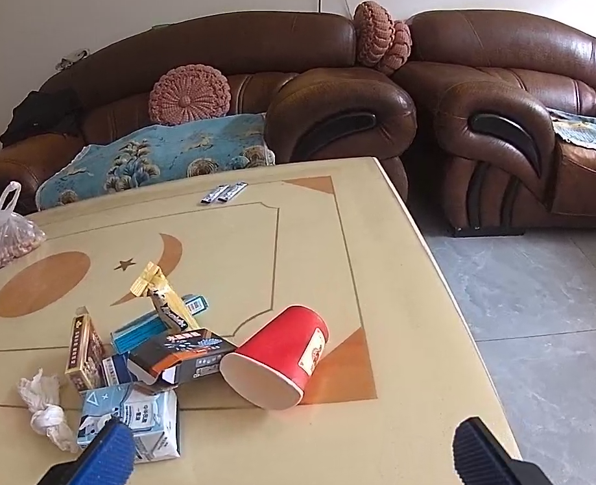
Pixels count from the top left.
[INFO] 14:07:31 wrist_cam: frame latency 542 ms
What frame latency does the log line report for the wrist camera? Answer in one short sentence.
The reported frame latency is 542 ms.
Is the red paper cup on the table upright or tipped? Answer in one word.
Tipped
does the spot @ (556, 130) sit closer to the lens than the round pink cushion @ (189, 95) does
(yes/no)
Yes.
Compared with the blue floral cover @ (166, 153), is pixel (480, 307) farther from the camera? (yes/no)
No.
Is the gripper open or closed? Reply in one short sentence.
The gripper is open.
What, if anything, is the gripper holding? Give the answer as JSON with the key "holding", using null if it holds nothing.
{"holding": null}
